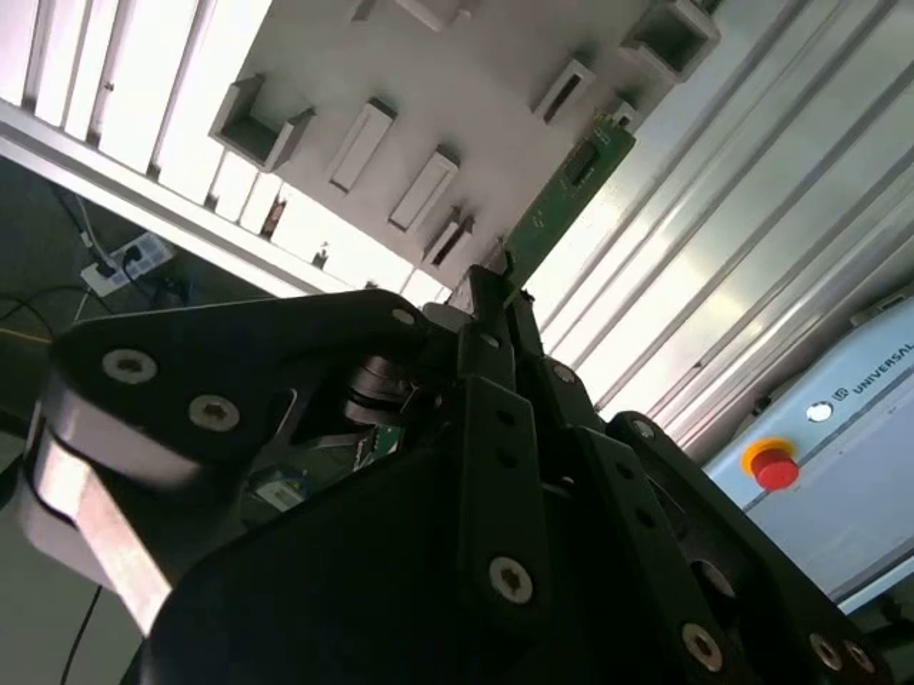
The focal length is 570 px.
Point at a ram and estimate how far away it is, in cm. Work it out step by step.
Location: (564, 193)
Opposite edges: (513, 262), (619, 127)
Apparent span = √((619 − 513)² + (262 − 127)²) = 172 px
Real span ≈ 4.6 cm
Distance = focal length × real span / apparent span = 570 × 4.6 / 172 = 15.2 cm
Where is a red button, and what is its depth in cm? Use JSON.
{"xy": [771, 465], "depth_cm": 39.3}
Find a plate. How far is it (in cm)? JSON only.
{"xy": [471, 86], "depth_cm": 32.3}
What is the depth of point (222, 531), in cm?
6.9
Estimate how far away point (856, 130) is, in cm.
33.4
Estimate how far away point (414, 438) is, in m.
0.11
